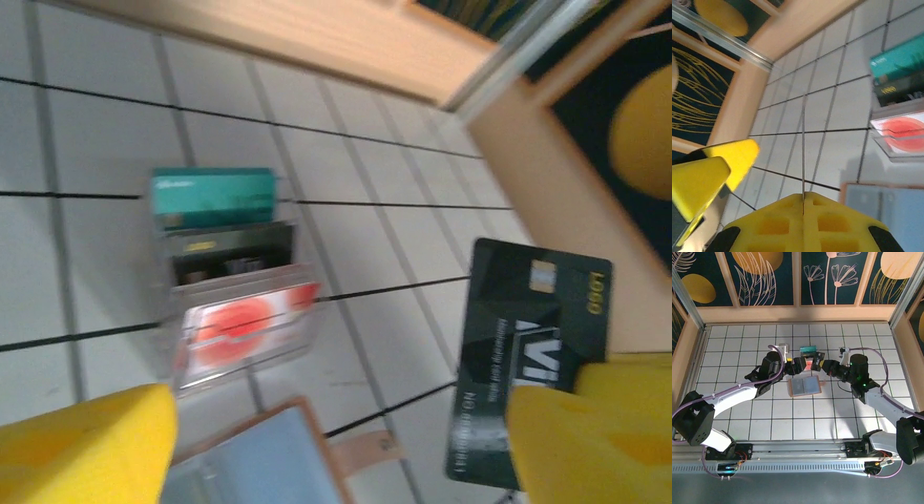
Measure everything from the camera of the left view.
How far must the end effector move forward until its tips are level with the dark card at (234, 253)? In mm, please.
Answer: Moving straight along its axis, the tool tip reaches the level of the dark card at (234, 253) after 169 mm.
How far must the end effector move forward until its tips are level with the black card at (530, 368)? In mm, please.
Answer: Moving straight along its axis, the tool tip reaches the level of the black card at (530, 368) after 43 mm.
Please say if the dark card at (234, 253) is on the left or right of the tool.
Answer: Aligning the TCP with the dark card at (234, 253) requires a shift to the left.
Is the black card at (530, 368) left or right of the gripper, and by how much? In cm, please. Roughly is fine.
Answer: The left-right offset of the black card at (530, 368) with respect to the end effector is 7 cm to the right.
